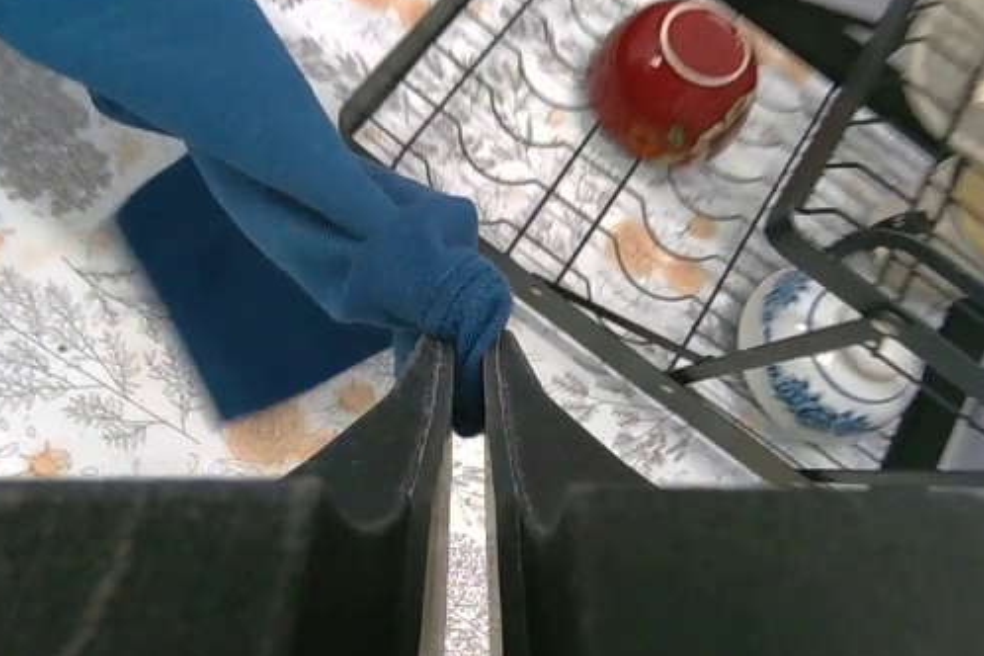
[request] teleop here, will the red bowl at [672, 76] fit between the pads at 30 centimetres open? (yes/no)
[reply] yes
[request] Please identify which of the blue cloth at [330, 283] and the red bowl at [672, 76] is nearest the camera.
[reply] The blue cloth, I think.
